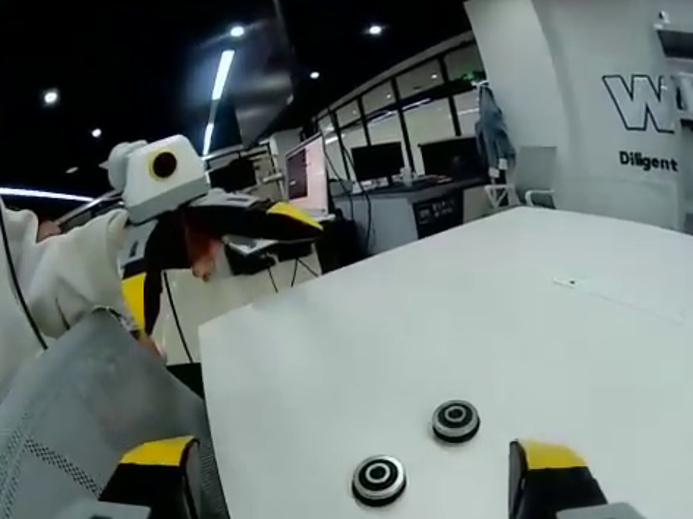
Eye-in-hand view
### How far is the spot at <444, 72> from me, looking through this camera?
327 cm

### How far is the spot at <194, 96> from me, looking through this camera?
341 cm

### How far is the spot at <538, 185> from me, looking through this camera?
198 cm

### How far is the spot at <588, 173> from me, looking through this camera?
170 cm

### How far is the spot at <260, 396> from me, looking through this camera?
35 cm

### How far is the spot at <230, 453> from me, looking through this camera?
26 cm

